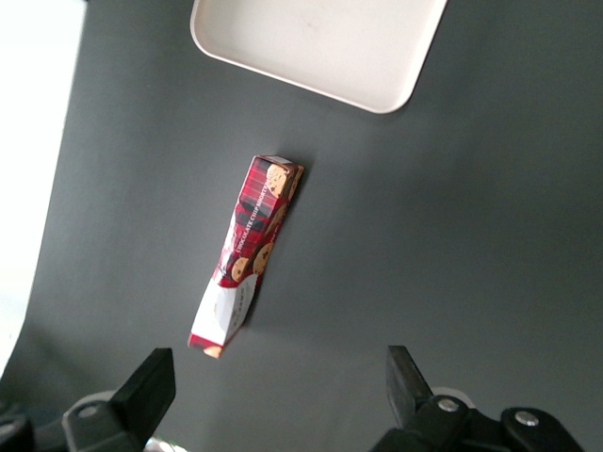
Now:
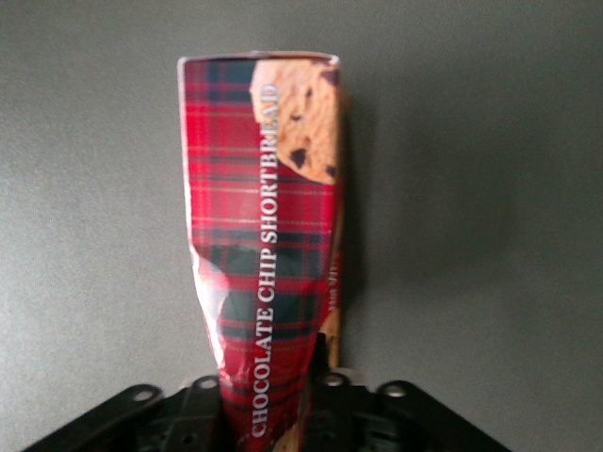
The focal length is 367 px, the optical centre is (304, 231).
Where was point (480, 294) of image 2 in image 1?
[312, 247]
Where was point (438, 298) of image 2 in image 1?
[297, 244]
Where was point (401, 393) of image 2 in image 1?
on the gripper
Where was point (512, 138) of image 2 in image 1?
[336, 195]
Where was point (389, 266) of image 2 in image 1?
[283, 226]
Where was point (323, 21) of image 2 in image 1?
[285, 133]
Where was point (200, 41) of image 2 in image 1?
[240, 123]
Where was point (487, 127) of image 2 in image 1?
[329, 188]
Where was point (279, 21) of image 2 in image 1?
[270, 127]
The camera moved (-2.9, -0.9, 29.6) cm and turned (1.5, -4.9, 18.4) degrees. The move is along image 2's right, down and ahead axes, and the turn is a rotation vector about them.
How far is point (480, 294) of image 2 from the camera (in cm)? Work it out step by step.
Match in image 1: (312, 247)
Lens distortion: small
Corrected for the turn = (312, 247) rotated by (-1.5, 4.9, -18.4) degrees = (349, 248)
Disparity in x = 349 - 480 = -131 px
Pixels from centre = 349 - 304 = 45 px
Depth = (focal length · move right - pixels from centre · move ahead) / disparity = (367 · (-2.9) - 45 · 29.6) / (-131) = (-1064.3 - 1332) / (-131) = -2396.3 / (-131) = 18.3 cm
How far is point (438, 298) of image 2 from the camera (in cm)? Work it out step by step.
Match in image 1: (297, 244)
Lens distortion: small
Corrected for the turn = (297, 244) rotated by (-1.5, 4.9, -18.4) degrees = (334, 250)
Disparity in x = 334 - 438 = -104 px
Pixels from centre = 334 - 304 = 30 px
Depth = (focal length · move right - pixels from centre · move ahead) / disparity = (367 · (-2.9) - 30 · 29.6) / (-104) = (-1064.3 - 888) / (-104) = -1952.3 / (-104) = 18.8 cm
